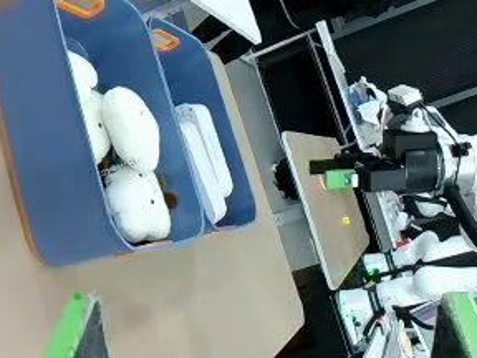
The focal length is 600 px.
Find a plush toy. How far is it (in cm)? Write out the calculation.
Pixel: (131, 125)
Opposite edges: (118, 86), (146, 171)
Span in the image = sqrt((146 - 118)**2 + (171 - 86)**2) = 89 px
Physical span ~ 9.5 cm
Depth = focal length * physical span / span in the image = 600 * 9.5 / 89 = 64.0 cm
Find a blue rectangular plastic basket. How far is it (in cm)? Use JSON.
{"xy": [27, 131], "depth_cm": 51.1}
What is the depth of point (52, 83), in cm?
50.0
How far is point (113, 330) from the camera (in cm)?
58.0
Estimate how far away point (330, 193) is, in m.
2.62
